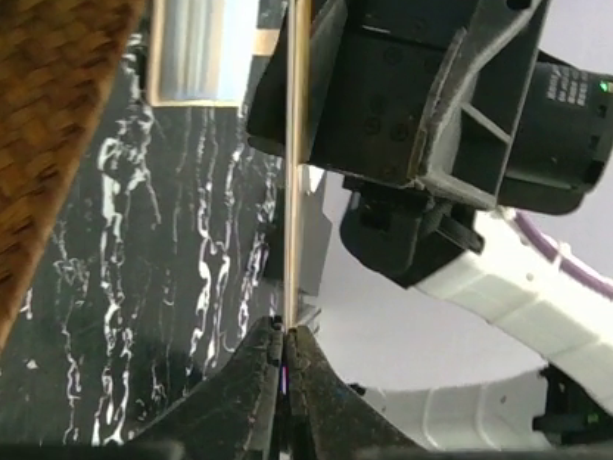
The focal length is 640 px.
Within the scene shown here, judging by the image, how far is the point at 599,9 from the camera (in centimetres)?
78.8

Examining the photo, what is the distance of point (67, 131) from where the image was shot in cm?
21.7

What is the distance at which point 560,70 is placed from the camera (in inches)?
11.51

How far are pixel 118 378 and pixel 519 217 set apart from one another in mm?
277

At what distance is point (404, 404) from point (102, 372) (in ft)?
0.97

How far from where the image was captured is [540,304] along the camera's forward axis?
1.244 feet

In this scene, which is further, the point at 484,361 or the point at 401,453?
the point at 484,361

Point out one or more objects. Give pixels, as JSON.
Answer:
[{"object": "gold card", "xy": [299, 146]}]

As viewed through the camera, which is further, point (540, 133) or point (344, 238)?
point (344, 238)

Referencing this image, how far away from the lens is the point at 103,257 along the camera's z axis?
38.0 cm

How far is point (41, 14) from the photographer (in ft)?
0.79

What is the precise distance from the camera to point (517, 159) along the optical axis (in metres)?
0.30

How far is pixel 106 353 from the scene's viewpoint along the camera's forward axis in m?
0.40

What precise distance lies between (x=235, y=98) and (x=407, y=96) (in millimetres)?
309

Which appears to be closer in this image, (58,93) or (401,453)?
(401,453)

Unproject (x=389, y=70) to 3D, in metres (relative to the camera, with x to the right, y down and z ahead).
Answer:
(0.029, -0.056, 0.226)

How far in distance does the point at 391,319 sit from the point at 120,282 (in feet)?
1.90

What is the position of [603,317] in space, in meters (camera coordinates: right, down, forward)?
(0.183, 0.054, 0.393)
